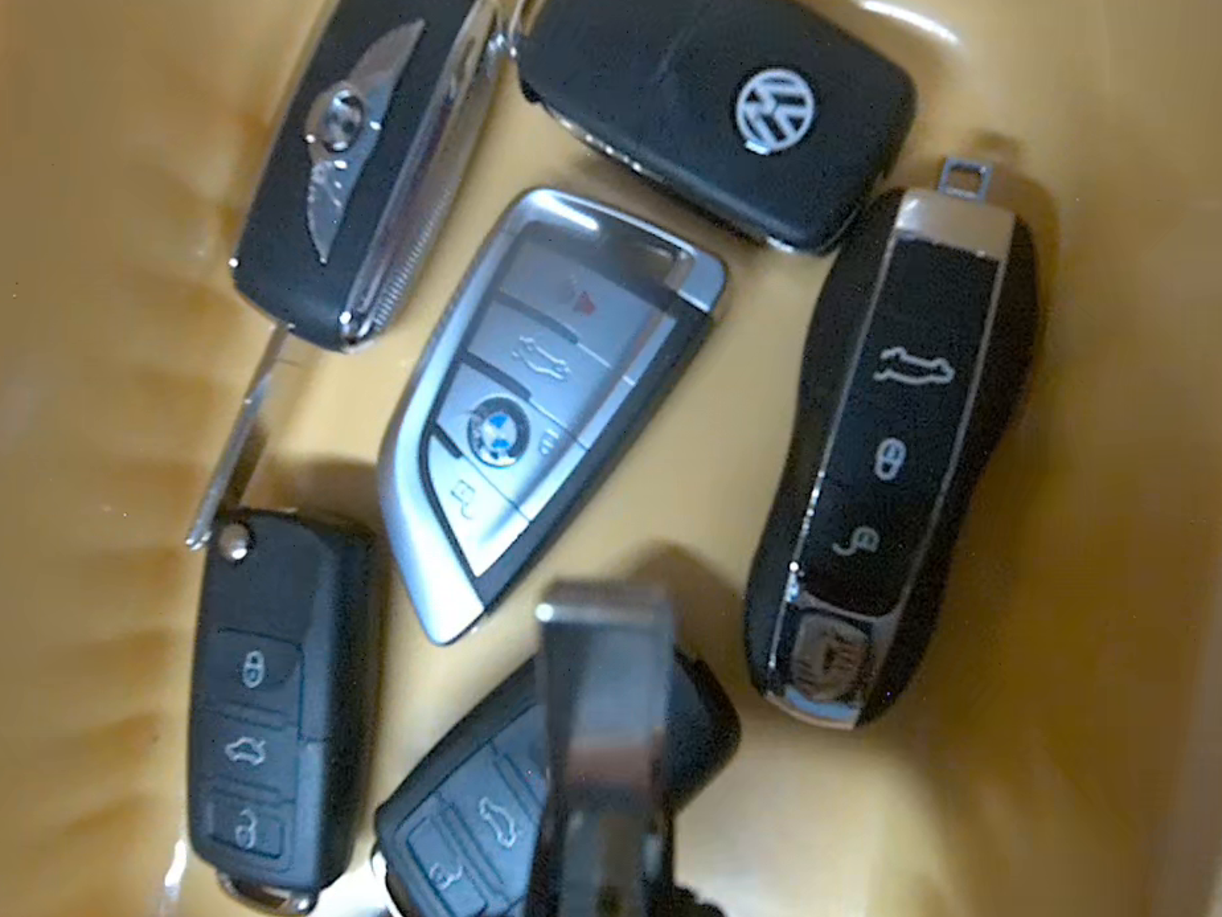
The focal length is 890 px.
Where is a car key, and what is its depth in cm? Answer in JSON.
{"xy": [930, 299], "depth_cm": 13.0}
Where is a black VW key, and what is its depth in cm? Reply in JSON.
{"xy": [286, 630], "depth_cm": 15.7}
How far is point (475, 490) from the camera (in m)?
0.153
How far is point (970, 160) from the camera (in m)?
0.135
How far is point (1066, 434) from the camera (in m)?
0.126
